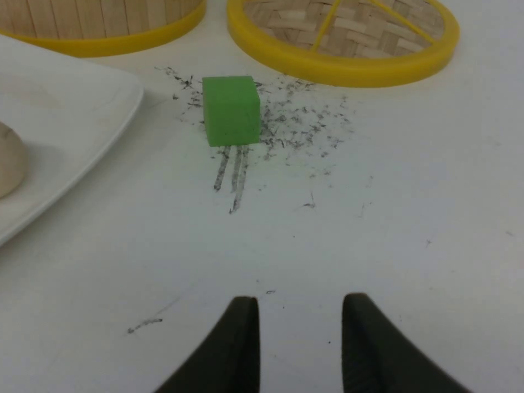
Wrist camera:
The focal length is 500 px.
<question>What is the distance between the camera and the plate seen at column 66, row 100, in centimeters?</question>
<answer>36.0 centimeters or so.</answer>
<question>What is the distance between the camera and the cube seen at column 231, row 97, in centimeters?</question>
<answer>33.0 centimeters or so.</answer>
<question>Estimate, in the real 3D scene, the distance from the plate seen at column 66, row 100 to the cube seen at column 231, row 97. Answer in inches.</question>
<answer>It's about 4.9 inches.</answer>
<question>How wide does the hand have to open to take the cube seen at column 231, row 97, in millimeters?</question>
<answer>Roughly 37 millimeters.</answer>
